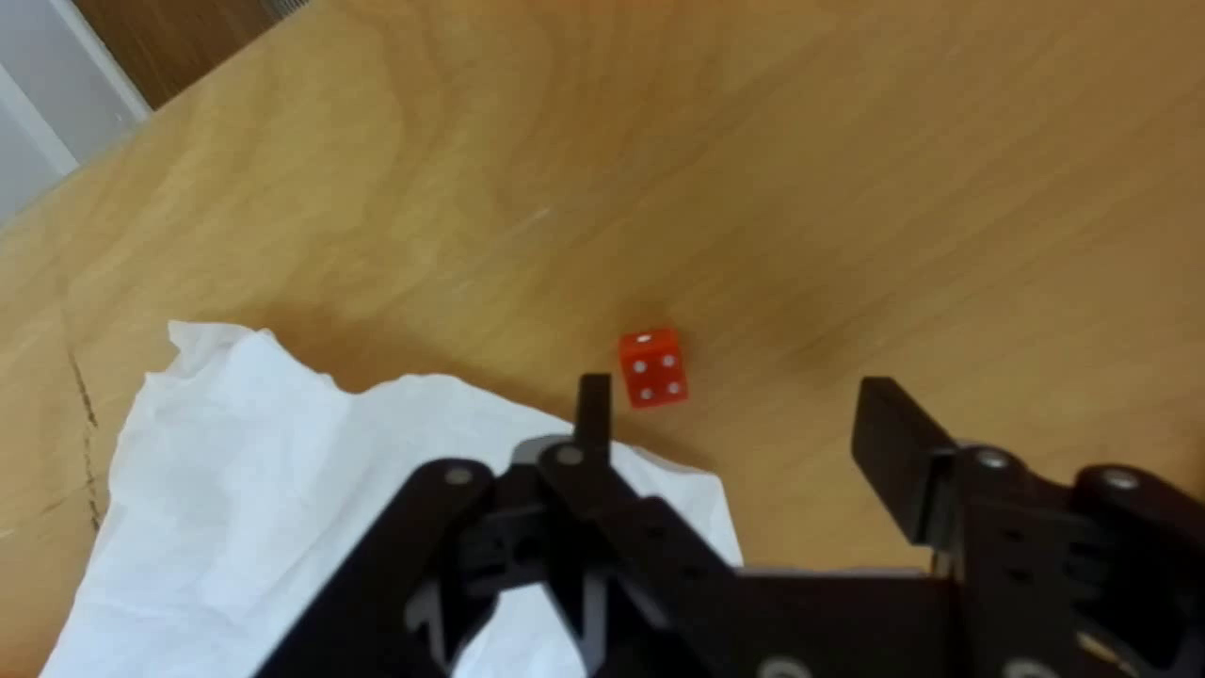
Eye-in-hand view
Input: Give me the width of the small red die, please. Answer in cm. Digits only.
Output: 1.4
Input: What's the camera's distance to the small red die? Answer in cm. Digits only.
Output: 16.8
